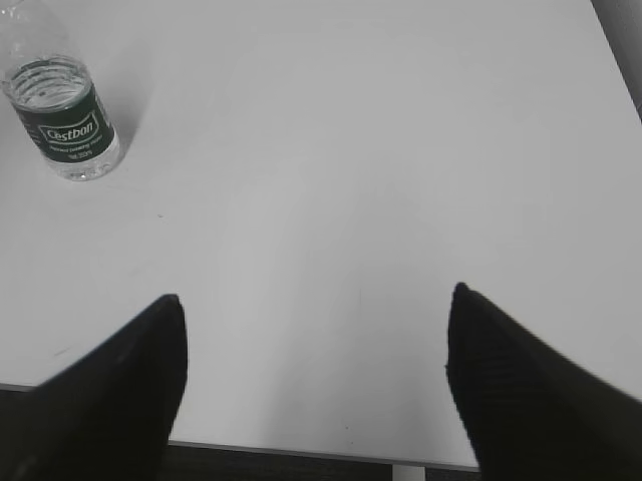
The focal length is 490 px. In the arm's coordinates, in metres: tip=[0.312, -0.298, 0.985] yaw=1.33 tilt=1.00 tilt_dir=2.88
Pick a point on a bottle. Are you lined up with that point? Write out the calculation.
Bottle: pixel (65, 120)
Going straight down, the gripper lands at: (301, 455)
Error right in the picture: about -0.173 m
Error up in the picture: about 0.216 m
Picture right, in the arm's axes = (cos(yaw), sin(yaw)) = (cos(1.33), sin(1.33)) = (0.238, 0.971)
Picture up, in the arm's axes = (-sin(yaw), cos(yaw)) = (-0.971, 0.238)
Move = error right * picture right + error up * picture up = -0.173 * (0.238, 0.971) + 0.216 * (-0.971, 0.238) = (-0.251, -0.117) m
Goal = tip + move = (0.312, -0.298) + (-0.251, -0.117) = (0.061, -0.415) m
Length of the move = sqrt((-0.251)^2 + (-0.117)^2) = 0.277 m
Lined up (within 0.02 m)? 0.277 >= 0.02, so no
